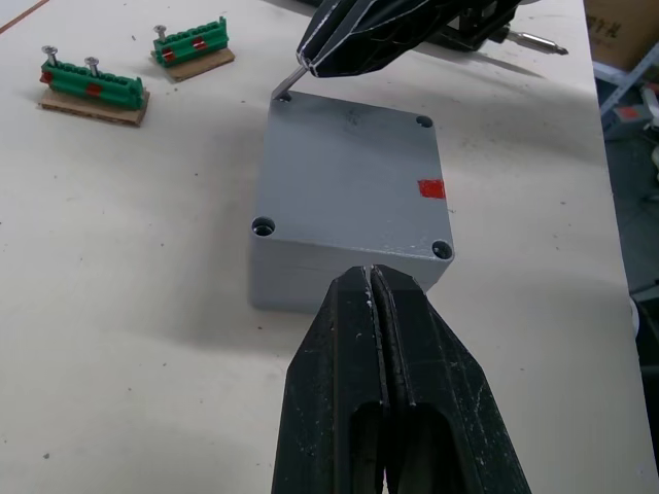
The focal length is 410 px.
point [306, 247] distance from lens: 5.4 inches
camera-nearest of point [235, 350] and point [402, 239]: point [402, 239]
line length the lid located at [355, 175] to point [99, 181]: 5.2 inches
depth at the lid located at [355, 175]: 6.1 inches
